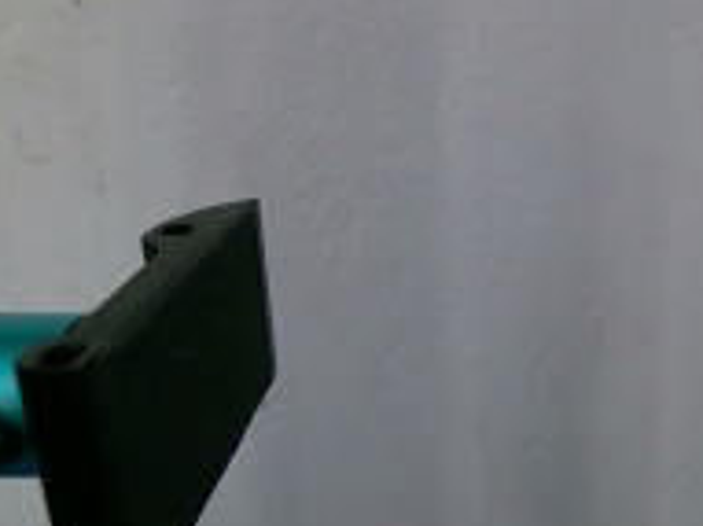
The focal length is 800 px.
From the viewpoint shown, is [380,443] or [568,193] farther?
[380,443]

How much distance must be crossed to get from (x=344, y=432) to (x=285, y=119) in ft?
0.288

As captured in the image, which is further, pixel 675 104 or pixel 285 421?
pixel 285 421

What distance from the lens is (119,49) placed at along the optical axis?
9.06 inches

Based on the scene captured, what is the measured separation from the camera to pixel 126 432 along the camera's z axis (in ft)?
0.249

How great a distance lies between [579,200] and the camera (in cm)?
20.5

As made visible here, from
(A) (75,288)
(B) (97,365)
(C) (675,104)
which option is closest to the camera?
(B) (97,365)

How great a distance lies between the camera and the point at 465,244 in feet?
0.703

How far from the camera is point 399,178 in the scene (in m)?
0.216

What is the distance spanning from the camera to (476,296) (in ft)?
0.708

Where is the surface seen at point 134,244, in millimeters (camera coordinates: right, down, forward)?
(-58, -5, 237)

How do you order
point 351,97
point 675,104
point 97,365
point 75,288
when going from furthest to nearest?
point 75,288 > point 351,97 > point 675,104 > point 97,365

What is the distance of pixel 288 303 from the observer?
22.9 cm

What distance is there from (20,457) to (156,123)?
0.161 m

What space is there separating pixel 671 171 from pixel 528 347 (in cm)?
6.1

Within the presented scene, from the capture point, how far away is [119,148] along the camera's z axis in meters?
0.234

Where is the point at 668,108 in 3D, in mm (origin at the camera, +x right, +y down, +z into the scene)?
(82, -40, 196)

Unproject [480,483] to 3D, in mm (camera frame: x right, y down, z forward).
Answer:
(36, 62, 223)

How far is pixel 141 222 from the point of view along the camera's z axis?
236mm

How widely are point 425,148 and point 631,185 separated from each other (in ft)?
0.183

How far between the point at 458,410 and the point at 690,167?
0.299 feet

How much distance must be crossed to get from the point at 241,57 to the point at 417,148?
0.054 meters

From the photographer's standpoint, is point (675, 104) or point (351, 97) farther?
point (351, 97)
